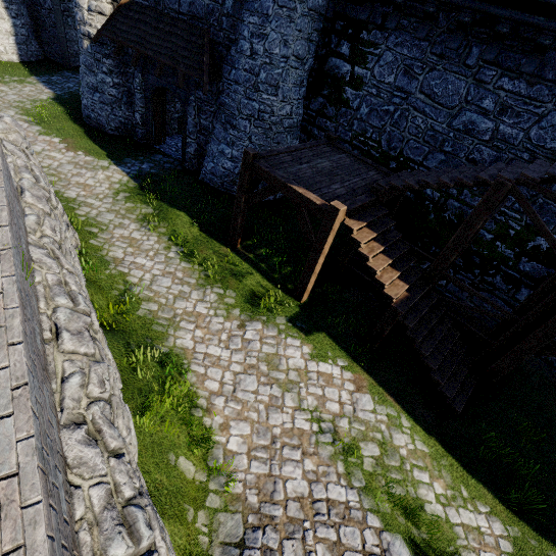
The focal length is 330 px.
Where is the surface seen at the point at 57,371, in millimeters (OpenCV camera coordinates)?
(-2308, 984, 3249)

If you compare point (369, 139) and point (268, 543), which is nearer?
point (268, 543)

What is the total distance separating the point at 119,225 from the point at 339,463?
9628mm

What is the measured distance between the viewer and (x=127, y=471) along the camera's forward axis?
305 cm

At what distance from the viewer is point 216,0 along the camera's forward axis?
1119 centimetres

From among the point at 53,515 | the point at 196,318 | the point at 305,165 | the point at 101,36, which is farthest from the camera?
the point at 101,36

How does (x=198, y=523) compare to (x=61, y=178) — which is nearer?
(x=198, y=523)

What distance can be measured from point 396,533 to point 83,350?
591 centimetres

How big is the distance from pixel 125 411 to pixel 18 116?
17433 millimetres

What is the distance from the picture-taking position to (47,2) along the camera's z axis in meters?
19.7

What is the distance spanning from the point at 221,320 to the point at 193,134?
940cm

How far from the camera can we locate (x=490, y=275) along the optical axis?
439 inches

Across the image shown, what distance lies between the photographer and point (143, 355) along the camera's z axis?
6.73 metres

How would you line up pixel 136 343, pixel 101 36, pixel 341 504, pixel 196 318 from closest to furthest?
pixel 341 504, pixel 136 343, pixel 196 318, pixel 101 36

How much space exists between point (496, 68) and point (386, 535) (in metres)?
11.3

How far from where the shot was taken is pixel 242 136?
12112mm

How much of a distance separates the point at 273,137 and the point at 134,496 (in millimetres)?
11753

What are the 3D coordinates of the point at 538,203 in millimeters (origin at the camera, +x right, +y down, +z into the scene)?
(7264, -2062, 9678)

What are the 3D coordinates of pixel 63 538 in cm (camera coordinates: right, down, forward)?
(-135, 163, 191)

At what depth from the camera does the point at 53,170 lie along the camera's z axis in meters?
12.5

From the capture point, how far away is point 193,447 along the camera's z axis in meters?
5.84

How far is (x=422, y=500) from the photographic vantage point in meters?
6.38

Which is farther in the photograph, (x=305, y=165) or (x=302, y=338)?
(x=305, y=165)
